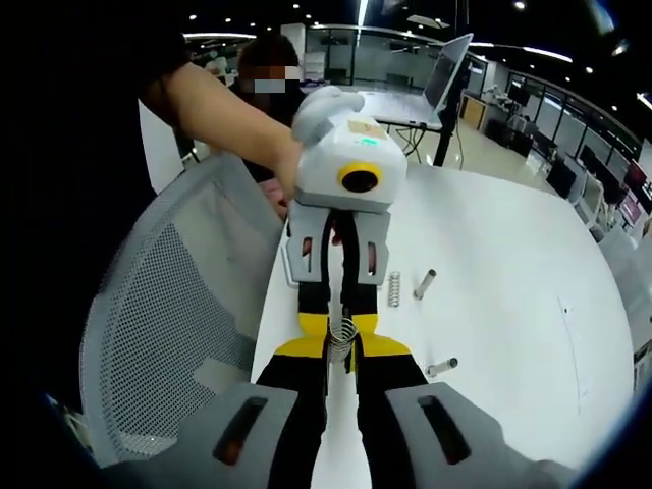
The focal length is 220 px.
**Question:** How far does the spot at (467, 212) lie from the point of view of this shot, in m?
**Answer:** Maybe 0.424 meters.

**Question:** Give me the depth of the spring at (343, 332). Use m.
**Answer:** The camera is 0.117 meters from the spring at (343, 332).

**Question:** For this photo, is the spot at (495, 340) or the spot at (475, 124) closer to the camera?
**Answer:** The spot at (495, 340), I think.

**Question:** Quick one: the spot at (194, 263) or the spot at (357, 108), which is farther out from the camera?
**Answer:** The spot at (194, 263), it's more distant.

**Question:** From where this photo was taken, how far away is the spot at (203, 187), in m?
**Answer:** About 0.234 meters from the camera.

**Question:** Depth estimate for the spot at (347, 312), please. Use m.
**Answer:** Around 0.154 meters.

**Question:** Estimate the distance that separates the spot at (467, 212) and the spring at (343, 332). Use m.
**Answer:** It comes to 0.443 meters.

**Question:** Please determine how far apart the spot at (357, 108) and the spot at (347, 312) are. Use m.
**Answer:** The distance is about 0.146 meters.

